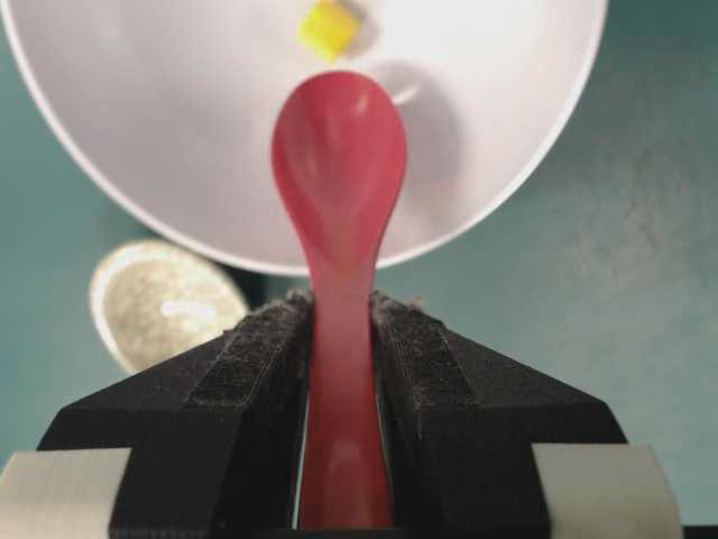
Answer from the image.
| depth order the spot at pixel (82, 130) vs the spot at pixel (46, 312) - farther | The spot at pixel (46, 312). |
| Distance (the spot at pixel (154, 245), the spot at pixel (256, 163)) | 60 millimeters. |
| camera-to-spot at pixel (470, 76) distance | 228 millimeters. |
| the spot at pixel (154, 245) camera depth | 279 millimeters. |
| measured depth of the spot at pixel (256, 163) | 246 millimeters. |
